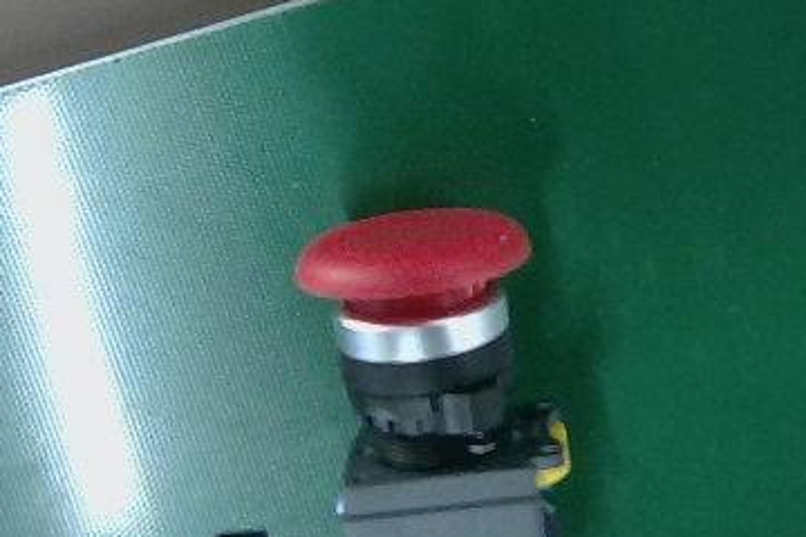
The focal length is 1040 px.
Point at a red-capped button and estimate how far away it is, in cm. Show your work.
Pixel: (401, 267)
Edges: (300, 284), (529, 246)
Span in pixels = √((529 − 300)² + (284 − 246)²) = 232 px
Physical span ≈ 3.8 cm
Distance = focal length × physical span / span in pixels = 1040 × 3.8 / 232 = 17.0 cm
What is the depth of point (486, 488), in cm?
16.0
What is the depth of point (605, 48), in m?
0.18
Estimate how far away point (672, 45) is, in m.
0.18
